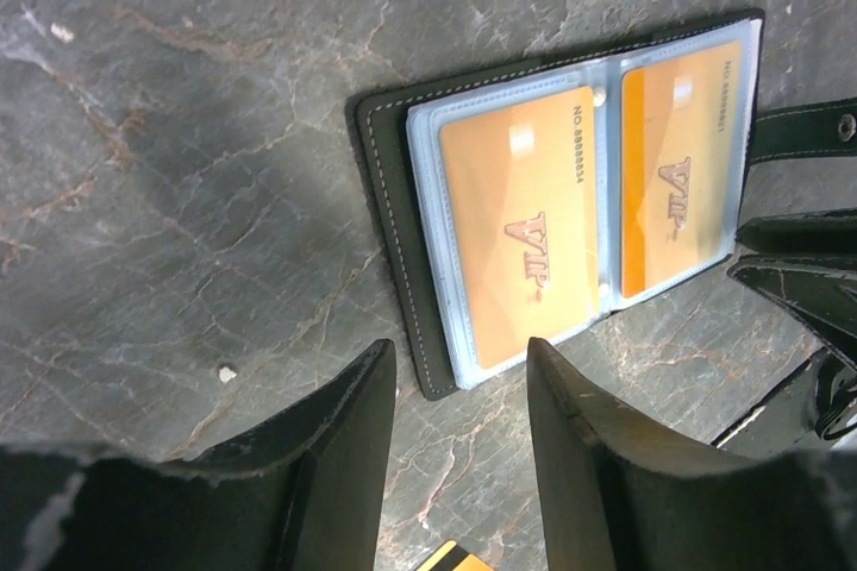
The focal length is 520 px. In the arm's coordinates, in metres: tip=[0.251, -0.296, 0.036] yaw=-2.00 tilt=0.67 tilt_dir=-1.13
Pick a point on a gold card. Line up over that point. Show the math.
Gold card: at (515, 149)
Going straight down, the gripper lands at: (425, 318)
Error right in the image ≈ 0.026 m
Error up in the image ≈ 0.054 m
Image right, in the arm's axes = (cos(yaw), sin(yaw)) = (cos(-2.00), sin(-2.00)) = (-0.416, -0.909)
Image up, in the arm's axes = (-sin(yaw), cos(yaw)) = (0.909, -0.416)
Move = error right × image right + error up × image up = 0.026 × (-0.416, -0.909) + 0.054 × (0.909, -0.416) = (0.038, -0.046) m
New position = tip + move = (0.251, -0.296) + (0.038, -0.046) = (0.289, -0.342) m
Length of the move = √(0.038² + (-0.046)²) = 0.060 m
Lined up to begin with (within 0.02 m)? 0.060 ≥ 0.02, so no
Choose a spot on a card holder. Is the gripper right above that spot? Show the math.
Card holder: at (389, 115)
Going straight down, the gripper lands at: (425, 318)
Error right in the image ≈ -0.009 m
Error up in the image ≈ 0.064 m
Image right, in the arm's axes = (cos(yaw), sin(yaw)) = (cos(-2.00), sin(-2.00)) = (-0.416, -0.909)
Image up, in the arm's axes = (-sin(yaw), cos(yaw)) = (0.909, -0.416)
Move = error right × image right + error up × image up = -0.009 × (-0.416, -0.909) + 0.064 × (0.909, -0.416) = (0.062, -0.018) m
New position = tip + move = (0.251, -0.296) + (0.062, -0.018) = (0.313, -0.314) m
Length of the move = √(0.062² + (-0.018)²) = 0.065 m
Lined up (within 0.02 m)? 0.065 ≥ 0.02, so no
